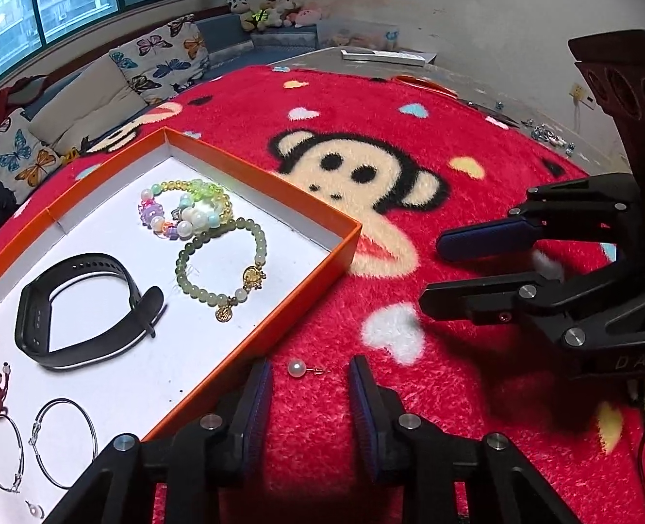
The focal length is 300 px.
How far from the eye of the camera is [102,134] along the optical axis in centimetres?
107.0

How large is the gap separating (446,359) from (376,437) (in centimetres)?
7.0

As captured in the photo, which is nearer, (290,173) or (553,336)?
(553,336)

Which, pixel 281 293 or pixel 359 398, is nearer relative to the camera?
pixel 359 398

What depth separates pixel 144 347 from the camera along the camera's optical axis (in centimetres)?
12.0

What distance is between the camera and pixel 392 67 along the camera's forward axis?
1.410 ft

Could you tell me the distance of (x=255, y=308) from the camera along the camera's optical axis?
0.14m

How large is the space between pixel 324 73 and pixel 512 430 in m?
0.42

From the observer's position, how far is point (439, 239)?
0.494ft

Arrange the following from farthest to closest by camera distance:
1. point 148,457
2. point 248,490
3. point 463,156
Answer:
point 463,156, point 248,490, point 148,457

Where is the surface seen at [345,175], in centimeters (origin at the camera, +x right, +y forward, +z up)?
(1.6, 20.1, 6.0)

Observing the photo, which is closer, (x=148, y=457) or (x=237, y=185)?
(x=148, y=457)

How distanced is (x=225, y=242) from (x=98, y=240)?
9.6cm

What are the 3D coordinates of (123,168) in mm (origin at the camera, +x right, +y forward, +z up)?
(-149, 182, 75)

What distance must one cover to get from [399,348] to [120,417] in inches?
5.26

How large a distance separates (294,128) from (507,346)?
0.748ft

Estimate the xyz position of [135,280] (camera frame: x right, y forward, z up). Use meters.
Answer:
(-0.105, 0.143, -0.009)

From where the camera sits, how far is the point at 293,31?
4.975 ft

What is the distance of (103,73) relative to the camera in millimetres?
1001

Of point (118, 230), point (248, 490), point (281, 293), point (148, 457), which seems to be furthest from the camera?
point (118, 230)

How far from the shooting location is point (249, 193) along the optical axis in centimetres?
17.9

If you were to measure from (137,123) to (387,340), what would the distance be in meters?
0.36

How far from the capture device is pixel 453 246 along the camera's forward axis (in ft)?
0.49
